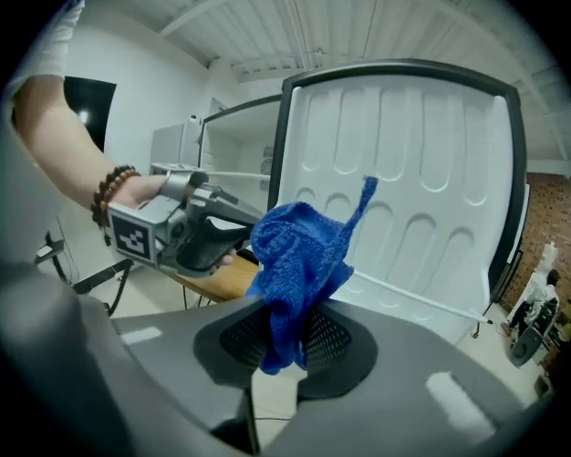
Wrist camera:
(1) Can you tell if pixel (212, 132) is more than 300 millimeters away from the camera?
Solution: Yes
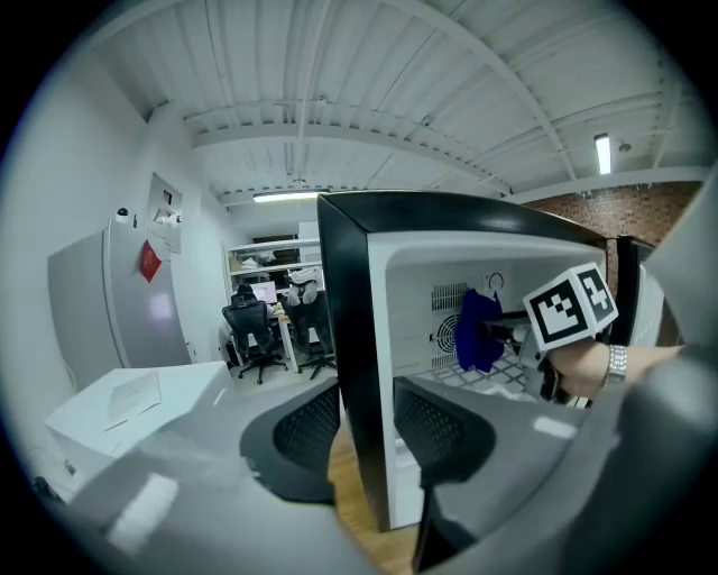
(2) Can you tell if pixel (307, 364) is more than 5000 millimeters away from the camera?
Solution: No
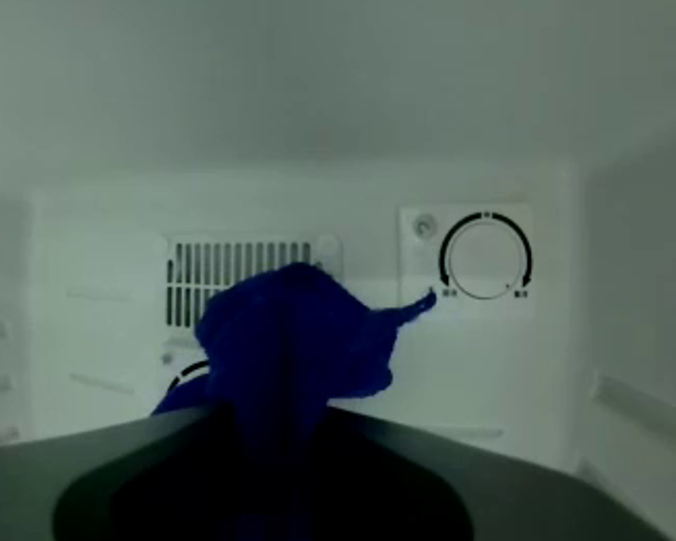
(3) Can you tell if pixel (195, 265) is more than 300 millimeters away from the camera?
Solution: No
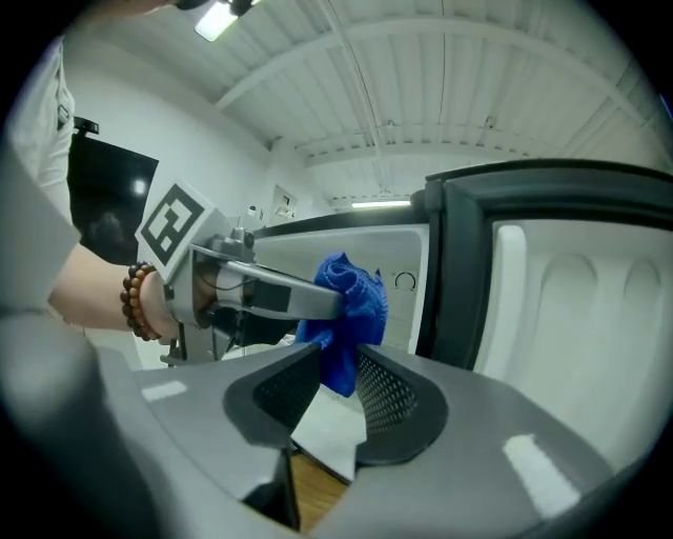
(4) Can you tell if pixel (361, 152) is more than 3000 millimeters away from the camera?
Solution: No
